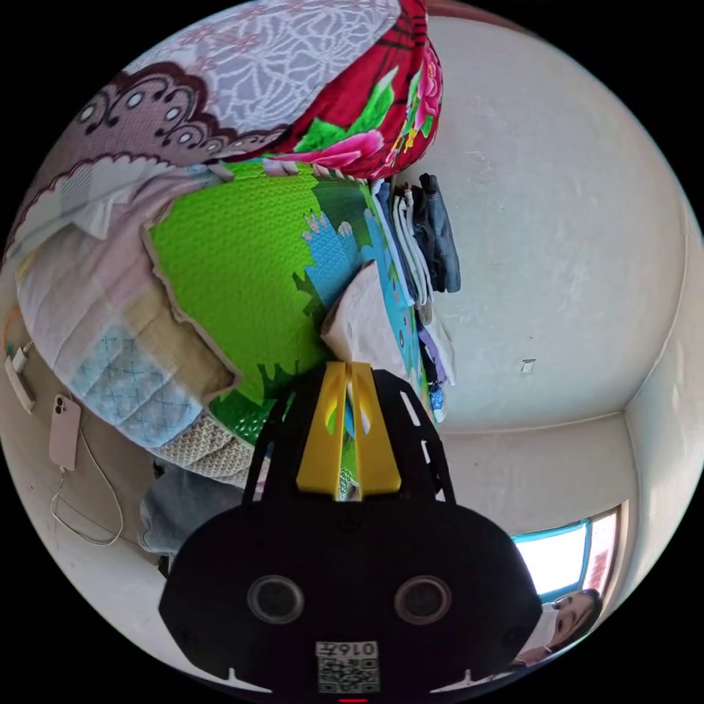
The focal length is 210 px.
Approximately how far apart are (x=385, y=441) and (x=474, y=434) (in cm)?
253.7

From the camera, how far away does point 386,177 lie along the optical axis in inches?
16.51

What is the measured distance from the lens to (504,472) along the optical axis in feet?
5.222

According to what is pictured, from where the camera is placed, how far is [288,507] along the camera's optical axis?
0.157 ft

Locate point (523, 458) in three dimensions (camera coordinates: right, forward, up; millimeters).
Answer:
(1788, 1572, -1058)

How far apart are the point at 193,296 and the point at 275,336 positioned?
0.209 ft

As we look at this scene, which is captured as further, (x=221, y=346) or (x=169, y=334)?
(x=221, y=346)

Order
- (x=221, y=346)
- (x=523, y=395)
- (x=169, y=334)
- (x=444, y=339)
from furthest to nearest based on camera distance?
1. (x=523, y=395)
2. (x=444, y=339)
3. (x=221, y=346)
4. (x=169, y=334)

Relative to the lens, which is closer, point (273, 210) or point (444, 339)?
point (273, 210)

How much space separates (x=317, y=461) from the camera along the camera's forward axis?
0.067m

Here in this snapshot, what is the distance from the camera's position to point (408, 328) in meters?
0.675

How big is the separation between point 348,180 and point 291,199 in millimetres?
226

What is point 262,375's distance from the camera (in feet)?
0.429

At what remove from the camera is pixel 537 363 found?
46.04 inches

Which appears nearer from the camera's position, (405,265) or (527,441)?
(405,265)

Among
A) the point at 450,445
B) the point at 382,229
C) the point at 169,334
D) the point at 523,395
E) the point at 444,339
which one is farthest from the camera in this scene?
the point at 450,445

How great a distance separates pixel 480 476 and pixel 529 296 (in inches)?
70.59

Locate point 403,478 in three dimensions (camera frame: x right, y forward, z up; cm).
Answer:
(1.7, 6.2, -4.1)

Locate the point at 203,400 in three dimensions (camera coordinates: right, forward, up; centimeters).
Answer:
(-8.9, 10.2, -2.5)

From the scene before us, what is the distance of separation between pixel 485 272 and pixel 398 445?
119.2 centimetres

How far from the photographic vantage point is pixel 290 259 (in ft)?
0.507

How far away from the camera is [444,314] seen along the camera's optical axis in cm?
117.3

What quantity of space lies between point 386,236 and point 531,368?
4.897ft
